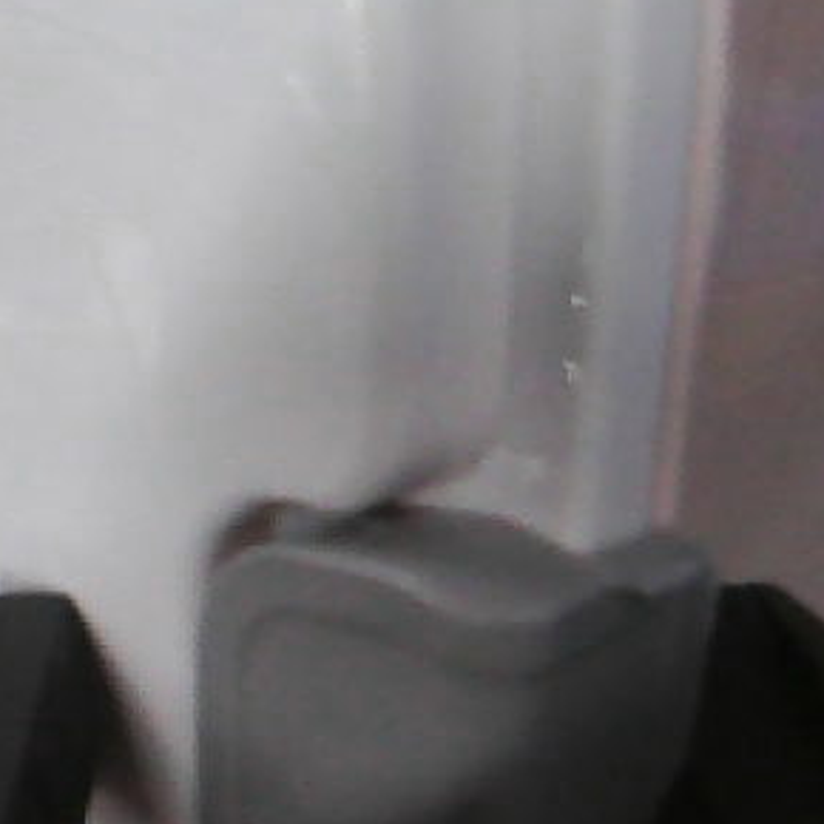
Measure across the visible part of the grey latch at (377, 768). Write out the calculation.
True span: about 3.2 cm
Endpoints: (198, 764), (675, 776)
Span in pixels = sqrt((675 - 198)^2 + (776 - 764)^2) = 477 px
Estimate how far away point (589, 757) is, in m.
0.086
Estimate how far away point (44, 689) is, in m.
0.093
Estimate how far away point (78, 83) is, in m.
0.096
